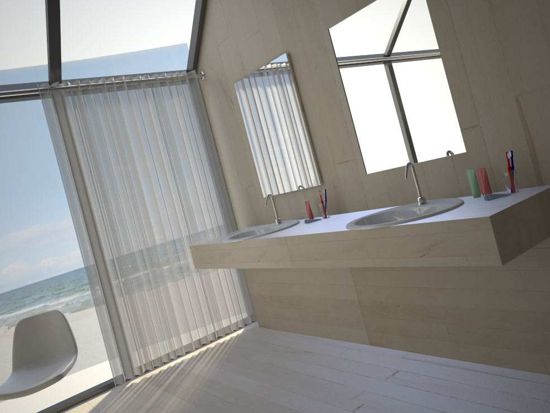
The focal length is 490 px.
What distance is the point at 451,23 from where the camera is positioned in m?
2.19

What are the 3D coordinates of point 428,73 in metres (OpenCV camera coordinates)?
(0.74, -0.64, 2.35)

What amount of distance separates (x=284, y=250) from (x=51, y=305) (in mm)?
11543

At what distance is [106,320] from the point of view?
3.35m

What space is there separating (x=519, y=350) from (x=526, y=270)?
38cm

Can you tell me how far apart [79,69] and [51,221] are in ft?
13.5

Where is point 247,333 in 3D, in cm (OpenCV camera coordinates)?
(-21, 97, 385)

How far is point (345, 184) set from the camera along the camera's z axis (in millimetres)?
2982

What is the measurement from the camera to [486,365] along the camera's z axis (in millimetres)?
2340

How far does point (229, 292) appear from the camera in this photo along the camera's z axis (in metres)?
3.89

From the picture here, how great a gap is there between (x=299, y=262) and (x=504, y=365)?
1.06 metres

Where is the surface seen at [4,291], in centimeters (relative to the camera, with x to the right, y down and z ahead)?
(-654, 203, 1209)

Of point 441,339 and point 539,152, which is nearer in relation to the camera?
point 539,152

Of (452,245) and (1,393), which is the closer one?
(452,245)

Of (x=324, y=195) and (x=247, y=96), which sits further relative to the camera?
(x=247, y=96)

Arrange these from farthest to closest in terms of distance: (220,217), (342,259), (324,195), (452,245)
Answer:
(220,217) → (324,195) → (342,259) → (452,245)

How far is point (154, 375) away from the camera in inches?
136

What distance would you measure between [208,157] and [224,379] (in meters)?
1.68

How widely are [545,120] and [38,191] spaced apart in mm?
12729

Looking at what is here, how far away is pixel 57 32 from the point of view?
126 inches

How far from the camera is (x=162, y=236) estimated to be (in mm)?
3635

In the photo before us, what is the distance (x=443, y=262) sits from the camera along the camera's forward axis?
1.91 metres

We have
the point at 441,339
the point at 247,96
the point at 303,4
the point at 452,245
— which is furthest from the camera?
the point at 247,96
